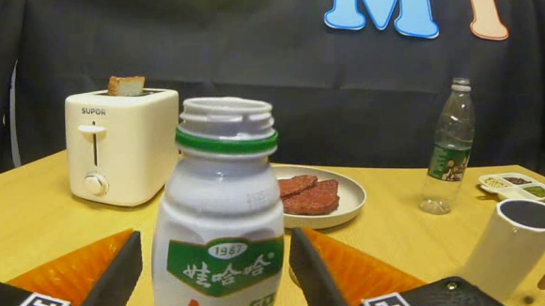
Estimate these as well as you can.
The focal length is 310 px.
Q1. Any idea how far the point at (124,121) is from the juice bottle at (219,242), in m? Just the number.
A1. 0.298

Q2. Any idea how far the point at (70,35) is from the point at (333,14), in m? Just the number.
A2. 0.692

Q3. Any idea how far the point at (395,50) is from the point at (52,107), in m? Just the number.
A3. 0.937

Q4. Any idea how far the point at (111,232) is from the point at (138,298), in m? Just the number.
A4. 0.130

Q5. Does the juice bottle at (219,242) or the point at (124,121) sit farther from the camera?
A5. point at (124,121)

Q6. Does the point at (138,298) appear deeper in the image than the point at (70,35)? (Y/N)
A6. N

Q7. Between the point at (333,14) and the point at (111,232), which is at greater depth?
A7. point at (333,14)

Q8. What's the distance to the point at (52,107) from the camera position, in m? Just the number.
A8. 0.681

